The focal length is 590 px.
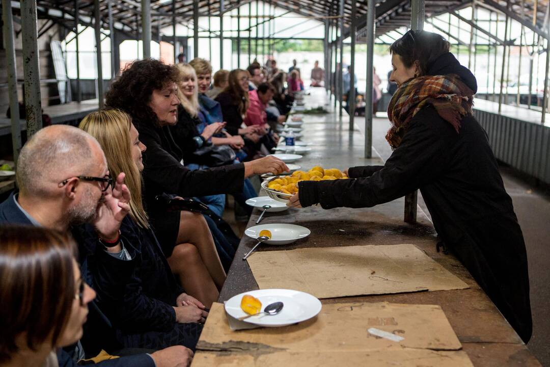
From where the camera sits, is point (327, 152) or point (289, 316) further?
point (327, 152)

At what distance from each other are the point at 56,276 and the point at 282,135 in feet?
15.8

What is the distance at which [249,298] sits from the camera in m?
1.57

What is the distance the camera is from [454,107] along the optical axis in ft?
7.25

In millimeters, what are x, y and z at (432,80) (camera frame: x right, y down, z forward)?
(599, -392, 2252)

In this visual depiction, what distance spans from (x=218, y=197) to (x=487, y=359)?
326cm

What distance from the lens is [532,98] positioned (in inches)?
652

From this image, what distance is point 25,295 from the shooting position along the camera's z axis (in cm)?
103

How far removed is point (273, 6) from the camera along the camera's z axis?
24719 mm

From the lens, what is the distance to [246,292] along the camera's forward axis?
5.45 ft

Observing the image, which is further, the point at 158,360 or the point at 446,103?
the point at 446,103

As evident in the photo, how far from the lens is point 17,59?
14.1 meters

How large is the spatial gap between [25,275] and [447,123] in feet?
5.40

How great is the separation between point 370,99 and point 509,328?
3.33 m

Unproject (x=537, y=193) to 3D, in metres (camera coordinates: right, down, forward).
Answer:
(3.26, 0.13, 7.37)

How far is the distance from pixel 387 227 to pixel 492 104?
9786 millimetres

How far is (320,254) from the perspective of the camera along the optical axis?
7.04 ft

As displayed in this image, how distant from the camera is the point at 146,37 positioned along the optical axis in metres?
3.90

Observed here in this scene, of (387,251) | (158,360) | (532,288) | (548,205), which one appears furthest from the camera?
(548,205)

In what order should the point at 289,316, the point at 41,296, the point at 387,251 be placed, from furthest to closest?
the point at 387,251 → the point at 289,316 → the point at 41,296

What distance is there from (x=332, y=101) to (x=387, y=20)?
3567 mm

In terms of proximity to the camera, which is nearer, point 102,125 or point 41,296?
point 41,296

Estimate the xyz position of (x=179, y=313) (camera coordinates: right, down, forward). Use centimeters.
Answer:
(-39, 53, 240)
